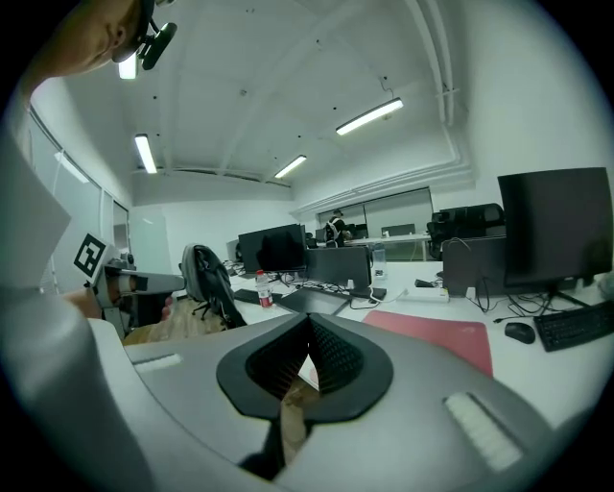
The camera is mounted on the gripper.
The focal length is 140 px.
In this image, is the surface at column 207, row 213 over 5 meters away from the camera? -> No
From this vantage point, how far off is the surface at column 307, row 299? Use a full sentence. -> Seen from the camera, the surface at column 307, row 299 lies at a depth of 0.74 meters.
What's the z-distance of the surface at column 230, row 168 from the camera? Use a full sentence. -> The surface at column 230, row 168 appears at a camera distance of 3.75 meters.
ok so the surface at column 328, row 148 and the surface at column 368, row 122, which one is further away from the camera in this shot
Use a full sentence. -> Of the surface at column 328, row 148 and the surface at column 368, row 122, the more distant from the viewpoint is the surface at column 328, row 148.
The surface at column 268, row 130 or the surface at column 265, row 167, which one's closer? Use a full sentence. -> Between the surface at column 265, row 167 and the surface at column 268, row 130, the one that comes first in depth is the surface at column 268, row 130.
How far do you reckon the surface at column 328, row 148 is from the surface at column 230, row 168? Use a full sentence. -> The distance of the surface at column 328, row 148 from the surface at column 230, row 168 is about 2.91 meters.
